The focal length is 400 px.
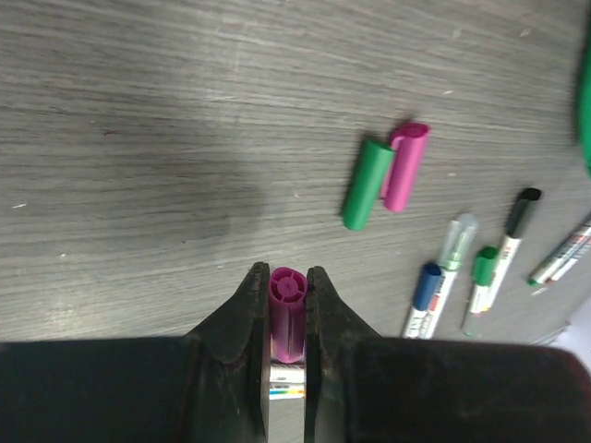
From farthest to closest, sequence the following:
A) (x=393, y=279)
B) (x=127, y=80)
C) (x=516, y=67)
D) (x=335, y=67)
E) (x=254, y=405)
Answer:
(x=393, y=279) > (x=516, y=67) > (x=335, y=67) > (x=127, y=80) > (x=254, y=405)

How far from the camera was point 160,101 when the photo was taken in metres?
0.110

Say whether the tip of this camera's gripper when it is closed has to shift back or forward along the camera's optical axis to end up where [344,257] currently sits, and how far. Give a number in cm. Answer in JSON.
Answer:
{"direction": "forward", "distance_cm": 5.6}

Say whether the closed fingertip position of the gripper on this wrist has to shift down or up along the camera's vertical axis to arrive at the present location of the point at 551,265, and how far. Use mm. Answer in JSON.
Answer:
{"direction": "down", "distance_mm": 24}

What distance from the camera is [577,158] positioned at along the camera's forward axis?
277 millimetres

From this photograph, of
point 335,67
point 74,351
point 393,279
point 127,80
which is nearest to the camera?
point 74,351

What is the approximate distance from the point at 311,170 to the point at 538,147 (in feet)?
0.537

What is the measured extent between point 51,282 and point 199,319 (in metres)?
0.066

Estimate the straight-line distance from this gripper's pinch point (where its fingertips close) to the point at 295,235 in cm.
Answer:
2.9

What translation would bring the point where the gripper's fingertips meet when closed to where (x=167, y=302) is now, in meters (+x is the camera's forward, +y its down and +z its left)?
(0.011, 0.014, 0.048)

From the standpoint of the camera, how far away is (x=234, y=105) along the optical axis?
4.80 inches

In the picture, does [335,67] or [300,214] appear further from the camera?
[300,214]

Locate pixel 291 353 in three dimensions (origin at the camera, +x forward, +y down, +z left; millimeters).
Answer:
(140, 47, 1)

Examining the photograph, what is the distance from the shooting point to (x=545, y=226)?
331mm

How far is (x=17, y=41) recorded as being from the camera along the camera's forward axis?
86mm

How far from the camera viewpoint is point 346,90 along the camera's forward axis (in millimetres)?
140

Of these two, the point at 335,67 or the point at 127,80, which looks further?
the point at 335,67

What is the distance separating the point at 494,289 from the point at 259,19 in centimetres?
30.7

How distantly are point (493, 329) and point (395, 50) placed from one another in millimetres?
412

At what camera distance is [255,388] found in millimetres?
83

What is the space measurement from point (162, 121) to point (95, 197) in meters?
0.031

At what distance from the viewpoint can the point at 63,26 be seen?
0.291 ft

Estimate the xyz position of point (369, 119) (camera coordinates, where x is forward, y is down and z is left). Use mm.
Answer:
(154, -39, -29)

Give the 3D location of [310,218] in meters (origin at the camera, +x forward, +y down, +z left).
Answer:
(0.173, -0.001, -0.007)

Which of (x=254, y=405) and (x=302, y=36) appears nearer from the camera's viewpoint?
(x=254, y=405)

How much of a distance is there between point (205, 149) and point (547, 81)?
0.177 m

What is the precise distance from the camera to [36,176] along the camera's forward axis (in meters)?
0.105
